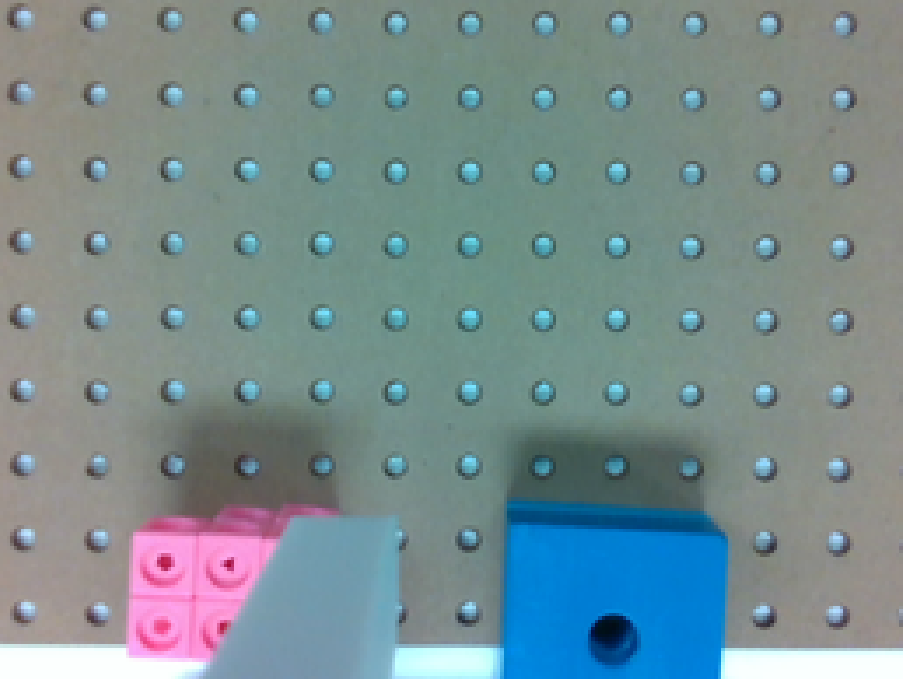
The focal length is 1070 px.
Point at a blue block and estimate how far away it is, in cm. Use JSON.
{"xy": [614, 603], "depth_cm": 33.0}
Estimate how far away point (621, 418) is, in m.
0.360
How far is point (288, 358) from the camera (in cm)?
35.9
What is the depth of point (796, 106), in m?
0.360
